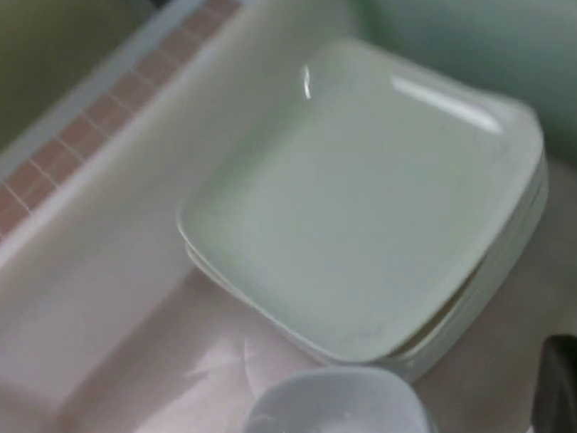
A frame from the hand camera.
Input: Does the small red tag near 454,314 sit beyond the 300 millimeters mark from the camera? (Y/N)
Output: no small red tag visible
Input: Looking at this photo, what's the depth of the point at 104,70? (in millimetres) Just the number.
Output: 843
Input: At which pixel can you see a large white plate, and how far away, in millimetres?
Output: 365,204, 511 millimeters
